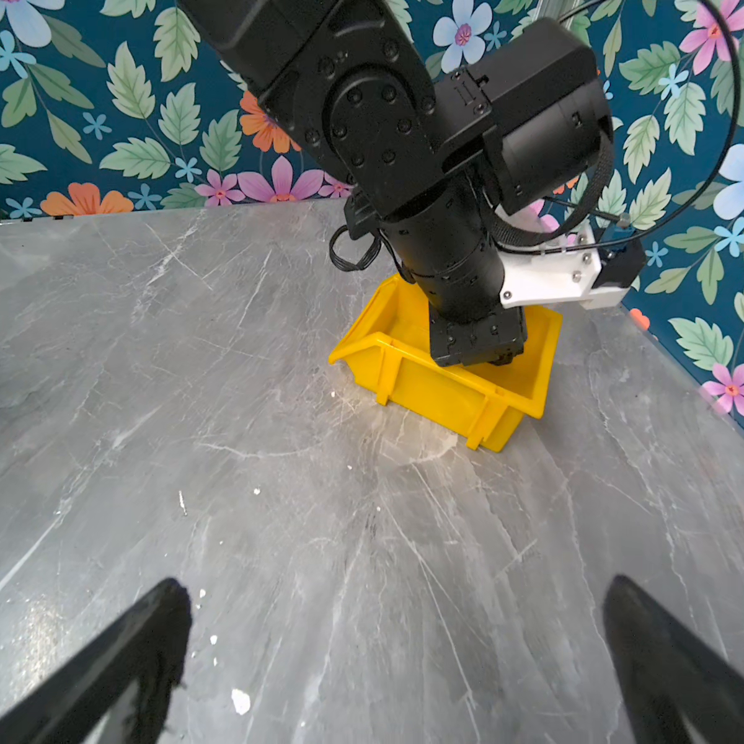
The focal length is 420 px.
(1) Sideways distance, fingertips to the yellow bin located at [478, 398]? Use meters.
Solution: right by 0.073m
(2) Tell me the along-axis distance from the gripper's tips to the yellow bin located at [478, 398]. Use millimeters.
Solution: 212mm
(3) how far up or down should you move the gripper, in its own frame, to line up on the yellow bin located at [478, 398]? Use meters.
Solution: down by 0.084m
